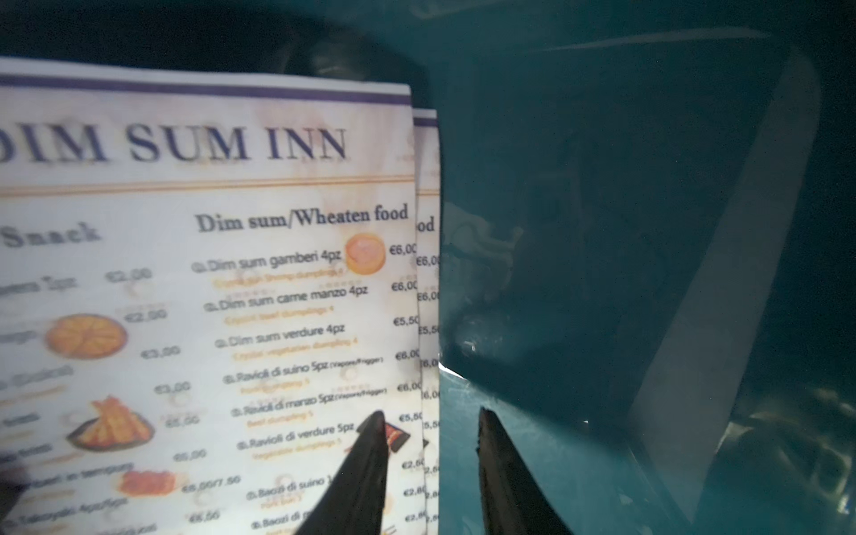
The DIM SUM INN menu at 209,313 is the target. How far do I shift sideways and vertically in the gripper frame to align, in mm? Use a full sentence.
To line the gripper up with the DIM SUM INN menu at 209,313 in its own frame, it should move 65 millimeters to the left and 36 millimeters up.

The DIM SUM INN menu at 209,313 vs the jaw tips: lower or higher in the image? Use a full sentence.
The DIM SUM INN menu at 209,313 is higher in the image.

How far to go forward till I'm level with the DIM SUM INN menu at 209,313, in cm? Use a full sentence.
Ignoring sideways offset, the DIM SUM INN menu at 209,313 is ahead of the fingertips along the gripper's axis by 0.9 centimeters.

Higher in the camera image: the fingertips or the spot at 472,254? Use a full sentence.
In the camera image, the spot at 472,254 appears higher than the fingertips.

